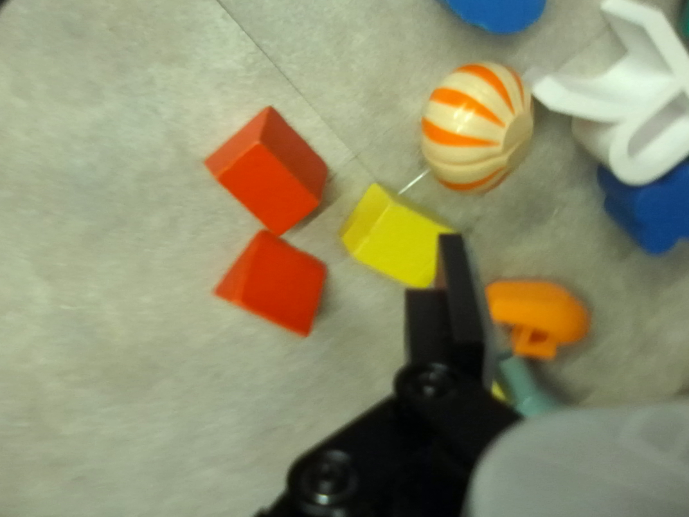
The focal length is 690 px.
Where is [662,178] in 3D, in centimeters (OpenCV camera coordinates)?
(14.6, -3.7, 30.7)

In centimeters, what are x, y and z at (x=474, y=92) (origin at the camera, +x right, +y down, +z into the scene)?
(5.2, -6.6, 27.1)

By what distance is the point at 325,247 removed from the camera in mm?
343

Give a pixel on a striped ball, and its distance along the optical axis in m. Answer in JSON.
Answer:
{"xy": [475, 128], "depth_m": 0.271}

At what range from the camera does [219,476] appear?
1.345 feet

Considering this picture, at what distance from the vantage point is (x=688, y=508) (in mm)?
68

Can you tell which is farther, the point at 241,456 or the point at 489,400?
the point at 241,456

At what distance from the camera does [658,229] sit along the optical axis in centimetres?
31.4

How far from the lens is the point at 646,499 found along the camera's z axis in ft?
0.228

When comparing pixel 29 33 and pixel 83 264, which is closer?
pixel 29 33

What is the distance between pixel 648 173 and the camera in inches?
11.75

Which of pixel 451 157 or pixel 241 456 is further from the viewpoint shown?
pixel 241 456

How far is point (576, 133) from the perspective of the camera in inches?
12.57

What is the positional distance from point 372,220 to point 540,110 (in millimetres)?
98

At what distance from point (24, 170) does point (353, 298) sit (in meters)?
0.164

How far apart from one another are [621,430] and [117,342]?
12.38 inches

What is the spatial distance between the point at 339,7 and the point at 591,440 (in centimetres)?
24.8

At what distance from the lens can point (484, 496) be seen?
2.95 inches
